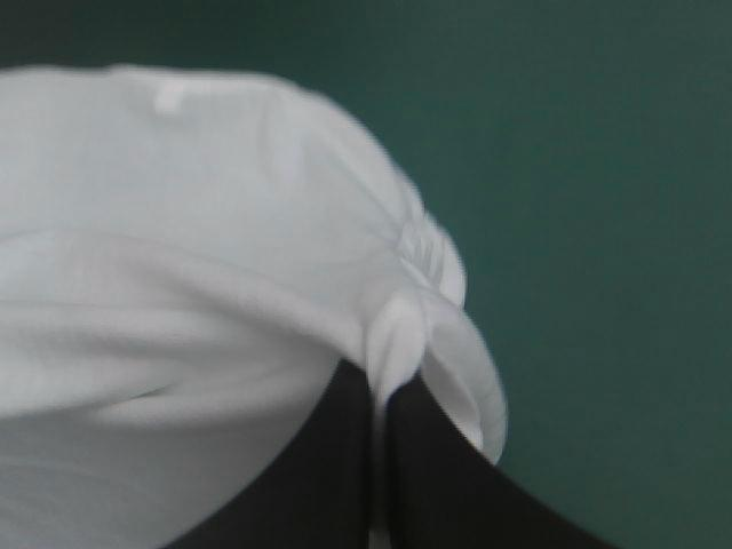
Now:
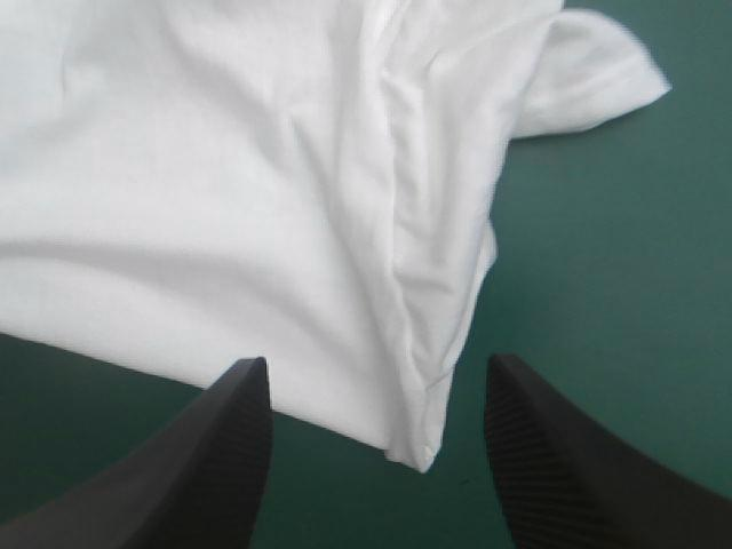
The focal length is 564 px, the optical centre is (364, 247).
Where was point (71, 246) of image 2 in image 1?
out of view
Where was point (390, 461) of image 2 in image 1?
out of view
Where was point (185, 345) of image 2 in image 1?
out of view
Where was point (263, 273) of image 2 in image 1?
out of view
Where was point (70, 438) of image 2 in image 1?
out of view
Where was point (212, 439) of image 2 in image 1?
on the gripper
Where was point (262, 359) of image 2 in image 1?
on the gripper
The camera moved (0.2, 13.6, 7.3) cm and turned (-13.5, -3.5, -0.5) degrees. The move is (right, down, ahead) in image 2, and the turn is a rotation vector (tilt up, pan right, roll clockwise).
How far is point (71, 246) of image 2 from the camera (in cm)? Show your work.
Match in image 1: out of view, so can't triangulate
Depth by eye ≈ 27.6 cm
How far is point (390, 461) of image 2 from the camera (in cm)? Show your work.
Match in image 1: out of view, so can't triangulate
Depth by eye ≈ 26.8 cm
